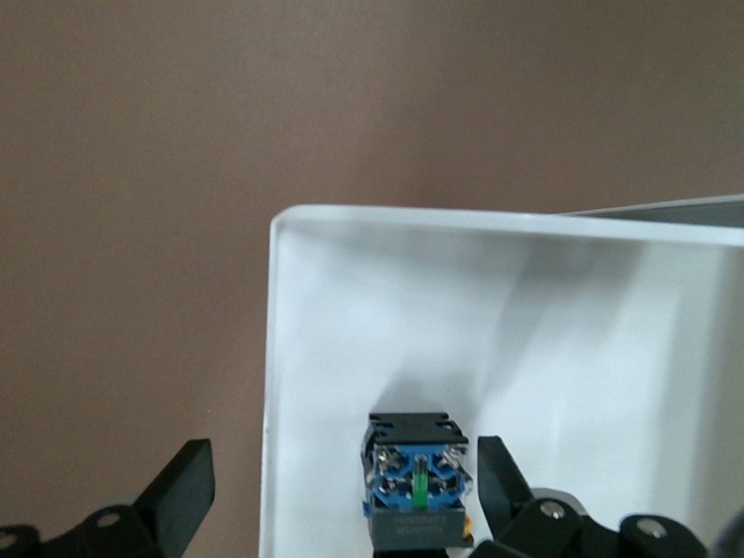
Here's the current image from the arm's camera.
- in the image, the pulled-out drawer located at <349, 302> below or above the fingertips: above
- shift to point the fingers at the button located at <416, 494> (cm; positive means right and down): (2.5, 1.3)
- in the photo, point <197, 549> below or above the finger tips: below
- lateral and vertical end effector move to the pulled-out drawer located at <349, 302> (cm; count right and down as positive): (0.2, -5.1)
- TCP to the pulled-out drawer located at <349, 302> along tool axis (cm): 0.8
